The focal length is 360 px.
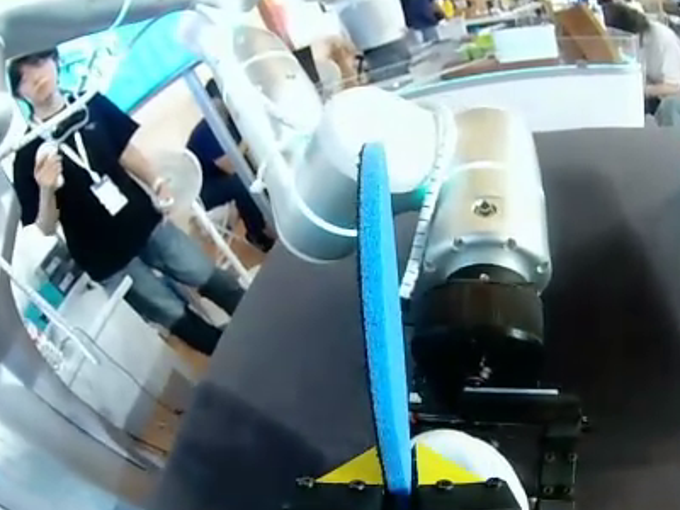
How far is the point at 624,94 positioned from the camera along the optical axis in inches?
29.99

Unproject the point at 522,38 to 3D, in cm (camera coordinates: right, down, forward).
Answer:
(52.2, -71.8, 87.4)

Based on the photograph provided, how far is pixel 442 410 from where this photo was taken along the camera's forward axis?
0.198 m

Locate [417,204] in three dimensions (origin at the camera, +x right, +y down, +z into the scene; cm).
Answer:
(6.3, -4.3, 29.1)

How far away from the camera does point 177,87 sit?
8.052 feet

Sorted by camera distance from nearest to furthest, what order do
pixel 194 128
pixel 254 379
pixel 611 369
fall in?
pixel 611 369
pixel 254 379
pixel 194 128

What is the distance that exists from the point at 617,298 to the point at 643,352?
0.064 metres

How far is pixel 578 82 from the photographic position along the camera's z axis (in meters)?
0.811

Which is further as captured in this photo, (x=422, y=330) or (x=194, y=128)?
(x=194, y=128)

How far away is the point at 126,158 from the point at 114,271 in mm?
414

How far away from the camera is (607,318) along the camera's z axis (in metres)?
0.241

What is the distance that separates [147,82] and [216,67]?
3.364 feet

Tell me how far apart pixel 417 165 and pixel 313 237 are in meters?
0.115

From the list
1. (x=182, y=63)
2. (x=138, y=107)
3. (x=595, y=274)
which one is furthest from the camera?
(x=138, y=107)

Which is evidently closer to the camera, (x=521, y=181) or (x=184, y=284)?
(x=521, y=181)

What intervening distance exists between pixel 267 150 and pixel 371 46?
5.328 feet

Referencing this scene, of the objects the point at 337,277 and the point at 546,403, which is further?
the point at 337,277

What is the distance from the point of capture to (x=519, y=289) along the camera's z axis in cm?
15.3

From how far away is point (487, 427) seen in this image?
0.180 m

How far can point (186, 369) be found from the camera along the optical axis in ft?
3.806

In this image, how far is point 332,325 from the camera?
1.266 ft

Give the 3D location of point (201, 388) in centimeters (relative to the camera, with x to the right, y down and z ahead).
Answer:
(-17.9, 15.7, 40.2)

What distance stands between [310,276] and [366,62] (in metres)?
1.628
